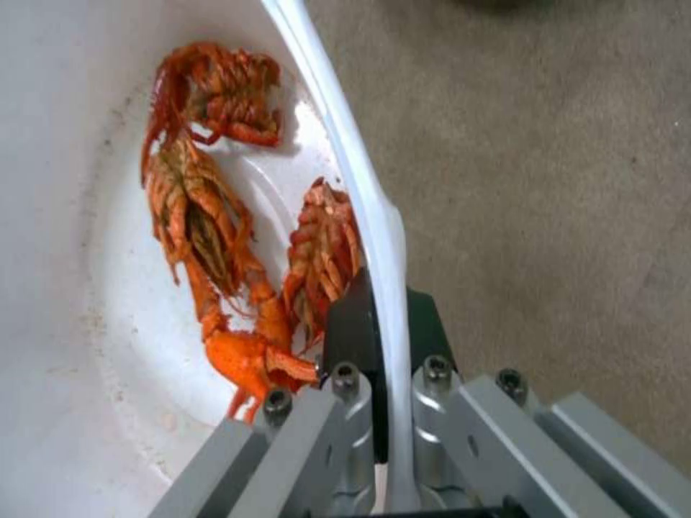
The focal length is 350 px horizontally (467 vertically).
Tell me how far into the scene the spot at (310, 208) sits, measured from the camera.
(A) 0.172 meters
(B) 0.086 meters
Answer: (A)
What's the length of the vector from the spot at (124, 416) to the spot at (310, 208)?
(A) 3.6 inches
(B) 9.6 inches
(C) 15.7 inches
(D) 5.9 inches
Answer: (D)
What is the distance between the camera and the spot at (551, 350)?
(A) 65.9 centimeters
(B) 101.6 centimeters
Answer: (A)
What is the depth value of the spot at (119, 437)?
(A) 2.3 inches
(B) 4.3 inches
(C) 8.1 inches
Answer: (C)
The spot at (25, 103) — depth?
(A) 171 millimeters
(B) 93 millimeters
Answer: (A)
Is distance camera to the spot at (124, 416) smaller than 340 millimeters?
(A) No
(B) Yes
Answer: (B)
